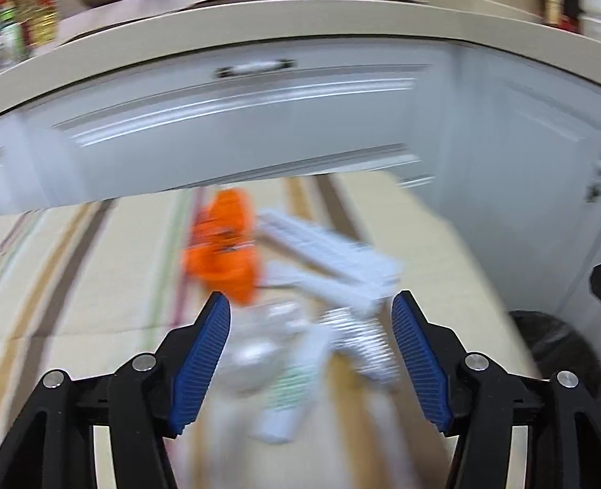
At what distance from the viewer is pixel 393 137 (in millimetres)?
616

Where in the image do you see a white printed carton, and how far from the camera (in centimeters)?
[328,253], 27.0 centimeters

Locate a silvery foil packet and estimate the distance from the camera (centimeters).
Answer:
(359, 337), 20.5 centimeters

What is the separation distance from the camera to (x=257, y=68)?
429 millimetres

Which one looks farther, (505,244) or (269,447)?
(505,244)

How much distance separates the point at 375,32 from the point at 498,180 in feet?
1.20

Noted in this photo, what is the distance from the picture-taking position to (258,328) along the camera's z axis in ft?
0.64

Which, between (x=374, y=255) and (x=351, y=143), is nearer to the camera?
(x=374, y=255)

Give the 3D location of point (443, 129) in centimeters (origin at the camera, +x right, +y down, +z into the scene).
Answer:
(31.4, -24.7, 64.3)

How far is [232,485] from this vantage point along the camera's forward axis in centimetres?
14.5

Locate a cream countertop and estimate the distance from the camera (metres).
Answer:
(312, 26), 0.415 metres

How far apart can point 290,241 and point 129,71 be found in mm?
359

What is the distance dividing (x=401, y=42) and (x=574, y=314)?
0.59 m

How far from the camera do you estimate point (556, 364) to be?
42.4 centimetres

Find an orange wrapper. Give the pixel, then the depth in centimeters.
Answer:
[223,255], 24.3 centimeters

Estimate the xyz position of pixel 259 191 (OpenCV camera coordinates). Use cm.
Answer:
(-4.8, -6.2, 38.0)

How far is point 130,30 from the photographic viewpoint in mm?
336

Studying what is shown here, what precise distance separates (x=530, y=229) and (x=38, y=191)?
0.89 metres

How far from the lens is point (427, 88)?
22.26 inches

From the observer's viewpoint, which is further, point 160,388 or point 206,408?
point 206,408

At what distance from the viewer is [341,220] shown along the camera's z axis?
1.073ft

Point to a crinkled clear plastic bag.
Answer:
(253, 346)

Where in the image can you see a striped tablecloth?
(18, 299)
